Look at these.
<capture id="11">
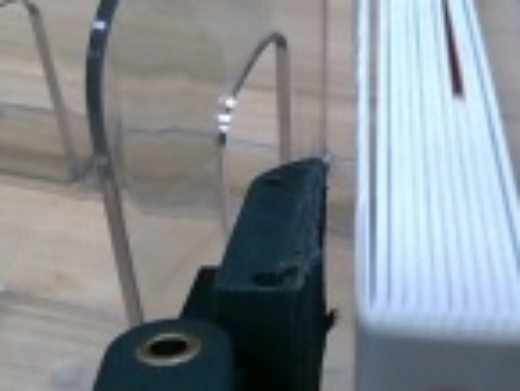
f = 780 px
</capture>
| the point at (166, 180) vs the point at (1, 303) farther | The point at (1, 303) |
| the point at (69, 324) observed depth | 9.4 inches |
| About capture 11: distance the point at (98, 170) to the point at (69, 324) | 4.7 inches |
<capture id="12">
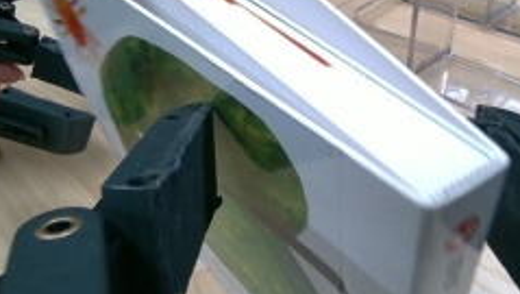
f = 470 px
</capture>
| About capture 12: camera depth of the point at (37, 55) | 10.0 inches |
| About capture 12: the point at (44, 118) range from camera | 8.5 inches |
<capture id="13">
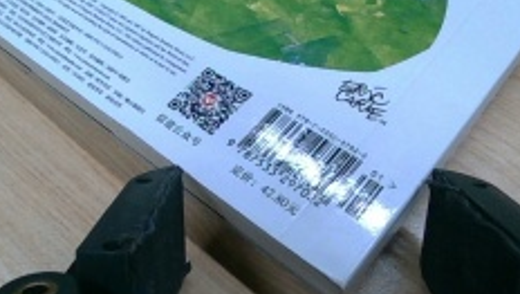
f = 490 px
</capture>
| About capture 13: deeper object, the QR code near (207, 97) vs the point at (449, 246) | The QR code near (207, 97) |
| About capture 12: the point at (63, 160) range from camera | 10.7 inches |
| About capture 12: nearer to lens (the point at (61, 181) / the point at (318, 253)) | The point at (318, 253) |
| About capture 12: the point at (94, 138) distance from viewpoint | 11.2 inches |
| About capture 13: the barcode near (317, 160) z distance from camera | 3.6 inches |
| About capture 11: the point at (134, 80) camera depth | 5.3 inches |
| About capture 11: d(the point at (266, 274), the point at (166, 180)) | 3.1 inches |
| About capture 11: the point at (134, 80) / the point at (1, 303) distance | 5.3 inches |
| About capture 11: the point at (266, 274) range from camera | 3.1 inches |
